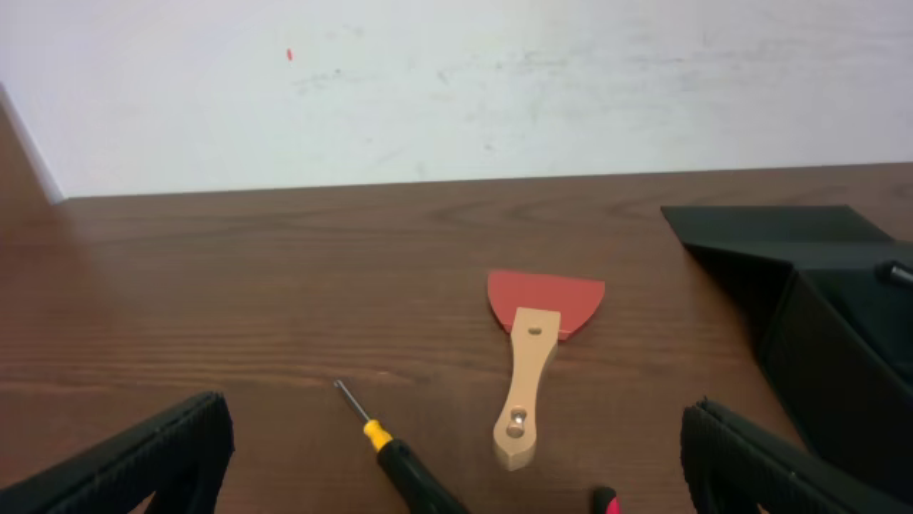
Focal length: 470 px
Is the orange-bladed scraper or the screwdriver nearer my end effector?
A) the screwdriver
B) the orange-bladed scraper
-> A) the screwdriver
